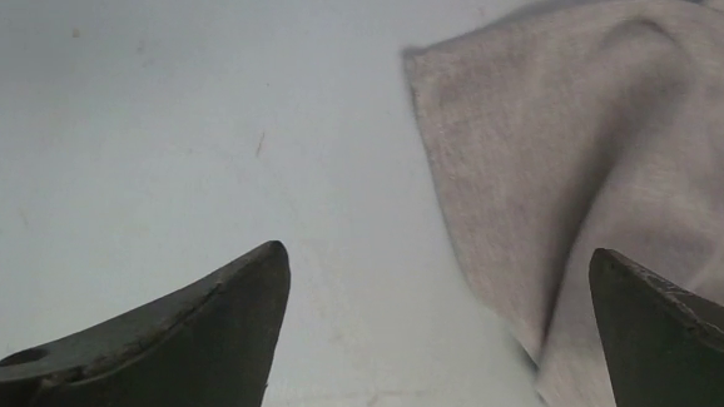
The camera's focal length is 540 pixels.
> Give me the depth of the cloth at (651,128). No need to be exact. Tell me briefly.
Depth: 11 in.
> can u tell if the cloth at (651,128) is left or right of gripper
Tell me briefly.
I'd say right.
